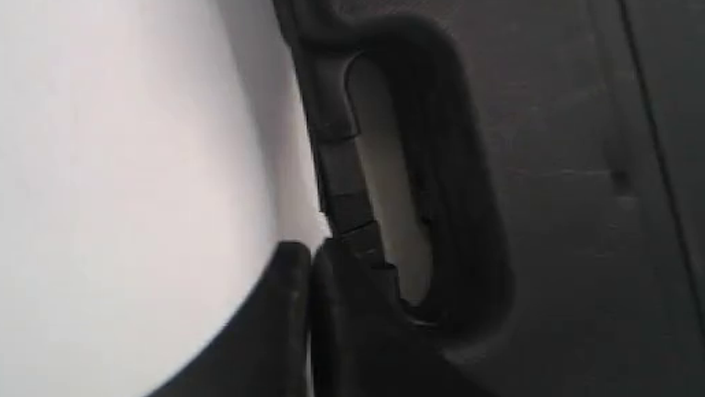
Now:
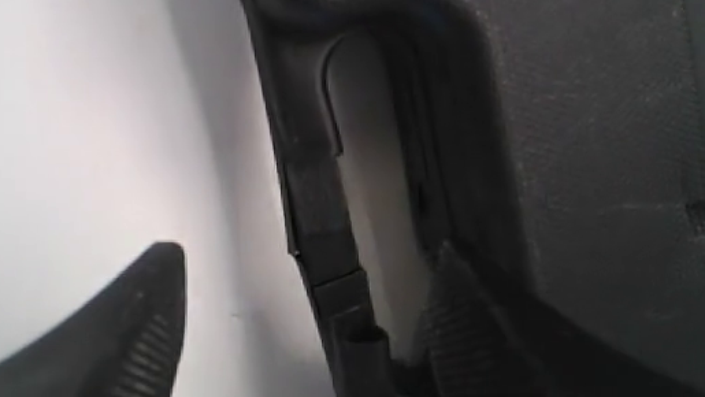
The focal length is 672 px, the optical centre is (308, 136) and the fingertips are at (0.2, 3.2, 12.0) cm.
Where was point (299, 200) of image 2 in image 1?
[329, 168]
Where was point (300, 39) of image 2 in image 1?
[330, 54]
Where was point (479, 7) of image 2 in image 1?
[453, 31]
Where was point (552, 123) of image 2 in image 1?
[509, 110]
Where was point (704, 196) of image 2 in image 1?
[625, 168]
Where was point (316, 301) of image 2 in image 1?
[343, 244]
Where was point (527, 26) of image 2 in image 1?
[487, 44]
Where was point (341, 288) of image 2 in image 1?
[361, 235]
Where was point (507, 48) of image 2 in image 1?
[474, 59]
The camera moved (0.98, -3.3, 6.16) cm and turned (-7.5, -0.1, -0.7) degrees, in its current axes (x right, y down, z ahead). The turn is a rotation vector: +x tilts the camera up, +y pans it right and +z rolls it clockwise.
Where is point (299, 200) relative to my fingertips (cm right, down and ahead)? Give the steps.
Match in image 1: (329, 168)
Lens distortion: small
Without the rotation = (329, 168) rotated by (7.5, 0.1, 0.7) degrees = (330, 80)
Shift in y = 80 - 200 = -120 px
Pixels from centre = 80 - 136 = -56 px
Depth = (focal length * move down - pixels from centre * move ahead) / shift = (672 * (-3.3) - (-56) * 6.16) / (-120) = (-2217.6 - (-344.96)) / (-120) = -1872.64 / (-120) = 15.6 cm
Right of the camera = (x - centre x) * depth / focal length = (299 - 308) * 15.6 / 672 = -0.2 cm
Down from the camera = (y - centre y) * depth / focal length = (200 - 136) * 15.6 / 672 = 1.5 cm
Offset = (right, down, depth) - fingertips = (-0.2, 1.5, 15.6) - (0.2, 3.2, 12.0) = (-0.4, -1.7, 3.6) cm
Would closing now pinch that exact spot? no
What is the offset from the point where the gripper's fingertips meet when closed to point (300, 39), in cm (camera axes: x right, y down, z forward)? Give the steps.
Match in image 1: (330, 54)
Lens distortion: small
Without the rotation = (330, 54) rotated by (7.5, 0.1, 0.7) degrees = (333, -37)
Shift in y = -37 - 39 = -76 px
Pixels from centre = -37 - 136 = -173 px
Depth = (focal length * move down - pixels from centre * move ahead) / shift = (672 * (-3.3) - (-173) * 6.16) / (-76) = (-2217.6 - (-1065.68)) / (-76) = -1151.92 / (-76) = 15.2 cm
Right of the camera = (x - centre x) * depth / focal length = (300 - 308) * 15.2 / 672 = -0.2 cm
Down from the camera = (y - centre y) * depth / focal length = (39 - 136) * 15.2 / 672 = -2.2 cm
Offset = (right, down, depth) - fingertips = (-0.2, -2.2, 15.2) - (0.2, 3.2, 12.0) = (-0.4, -5.4, 3.2) cm
Would closing now pinch that exact spot? no
